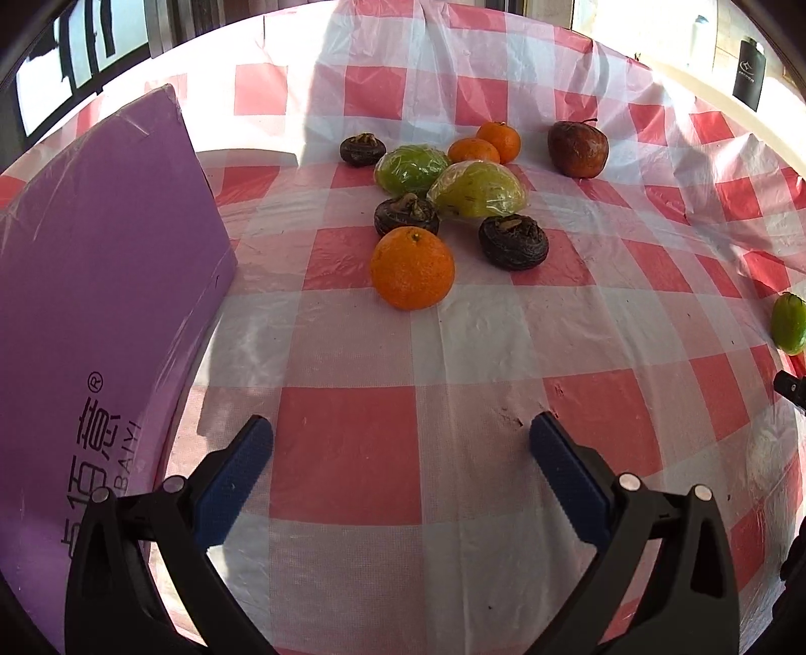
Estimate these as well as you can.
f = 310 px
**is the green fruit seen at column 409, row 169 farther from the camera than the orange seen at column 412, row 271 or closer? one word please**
Farther

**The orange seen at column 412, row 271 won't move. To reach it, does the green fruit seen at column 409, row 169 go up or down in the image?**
Down

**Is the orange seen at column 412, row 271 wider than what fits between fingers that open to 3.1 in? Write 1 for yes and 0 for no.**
0

